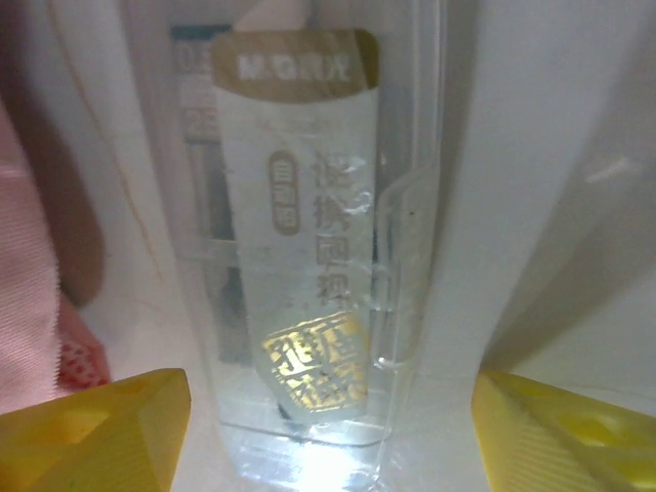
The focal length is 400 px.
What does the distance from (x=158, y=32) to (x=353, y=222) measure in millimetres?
47

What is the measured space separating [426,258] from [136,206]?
0.063 metres

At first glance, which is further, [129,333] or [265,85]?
[129,333]

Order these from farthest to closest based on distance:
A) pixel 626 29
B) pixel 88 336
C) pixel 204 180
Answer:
1. pixel 88 336
2. pixel 204 180
3. pixel 626 29

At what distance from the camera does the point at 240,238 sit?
0.258ft

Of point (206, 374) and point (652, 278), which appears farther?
point (206, 374)

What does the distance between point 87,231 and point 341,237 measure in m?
0.063

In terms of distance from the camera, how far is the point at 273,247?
0.252 feet

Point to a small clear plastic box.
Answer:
(308, 277)

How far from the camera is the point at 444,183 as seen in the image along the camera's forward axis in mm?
71

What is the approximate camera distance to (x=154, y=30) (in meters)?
0.068

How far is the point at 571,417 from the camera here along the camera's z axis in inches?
2.79

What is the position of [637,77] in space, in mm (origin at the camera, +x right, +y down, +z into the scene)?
(45, -24, 58)

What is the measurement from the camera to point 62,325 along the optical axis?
0.330 feet

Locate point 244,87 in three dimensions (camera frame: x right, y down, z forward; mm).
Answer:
(-13, -25, 64)

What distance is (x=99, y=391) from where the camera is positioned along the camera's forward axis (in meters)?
0.079

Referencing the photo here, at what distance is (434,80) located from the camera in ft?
0.205
